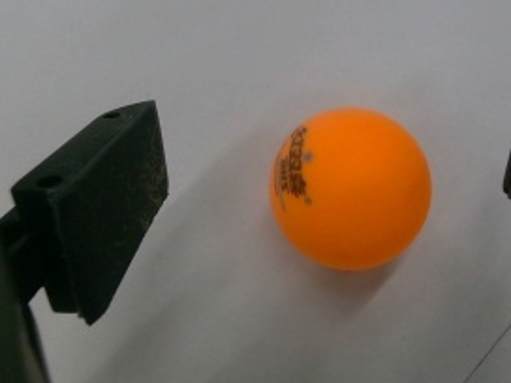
How wide is the orange ball seen at (350, 188) where the fingers would close on it? Answer in centimeters.
=> roughly 3.7 cm
Range to the orange ball seen at (350, 188)? Answer in centimeters.
=> roughly 8.6 cm
